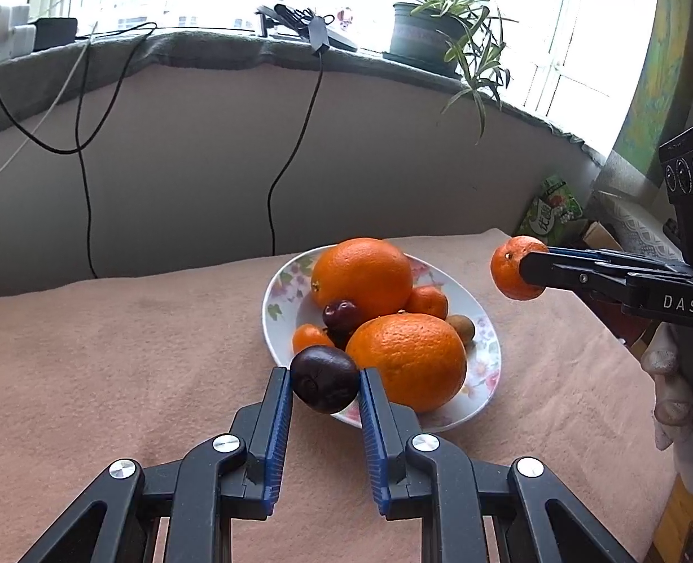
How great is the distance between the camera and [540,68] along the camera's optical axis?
60.50 inches

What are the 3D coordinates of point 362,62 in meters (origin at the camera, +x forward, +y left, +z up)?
(0.376, -0.024, 0.277)

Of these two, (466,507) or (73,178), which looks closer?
(466,507)

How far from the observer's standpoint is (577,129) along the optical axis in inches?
61.61

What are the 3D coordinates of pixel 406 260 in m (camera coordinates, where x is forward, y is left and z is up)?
(0.256, -0.045, 0.015)

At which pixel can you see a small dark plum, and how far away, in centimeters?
(324, 379), 11.3 centimeters

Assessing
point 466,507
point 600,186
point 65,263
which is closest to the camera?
point 466,507

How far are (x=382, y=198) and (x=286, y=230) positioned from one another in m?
0.164

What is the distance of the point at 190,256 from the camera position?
0.422 metres

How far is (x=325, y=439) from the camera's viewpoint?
19.5 centimetres

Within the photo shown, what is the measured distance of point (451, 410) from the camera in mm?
200

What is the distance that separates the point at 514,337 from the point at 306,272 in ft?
0.696

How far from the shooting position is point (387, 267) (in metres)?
0.238

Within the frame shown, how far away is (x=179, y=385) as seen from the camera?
0.193 meters

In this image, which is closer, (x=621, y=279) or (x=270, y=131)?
(x=621, y=279)

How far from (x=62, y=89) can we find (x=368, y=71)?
0.356m

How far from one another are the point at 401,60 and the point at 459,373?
0.512 meters

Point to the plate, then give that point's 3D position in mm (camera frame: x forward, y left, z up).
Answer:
(488, 365), at (235, -105, -61)

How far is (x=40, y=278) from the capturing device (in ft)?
1.031
